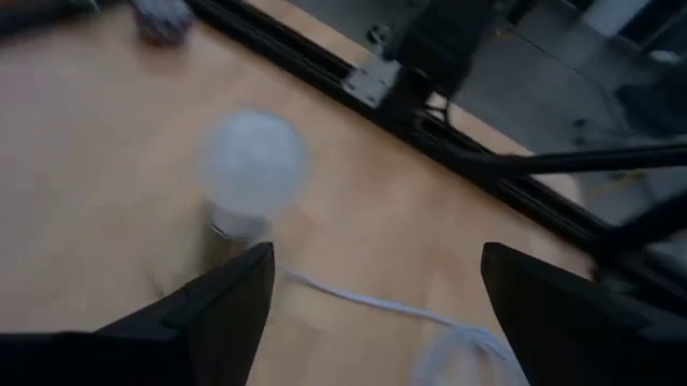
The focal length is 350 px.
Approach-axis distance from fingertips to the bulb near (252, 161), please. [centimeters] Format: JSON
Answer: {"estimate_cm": 7.6}
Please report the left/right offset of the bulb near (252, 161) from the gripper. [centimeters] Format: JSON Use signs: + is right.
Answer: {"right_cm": -5.8}
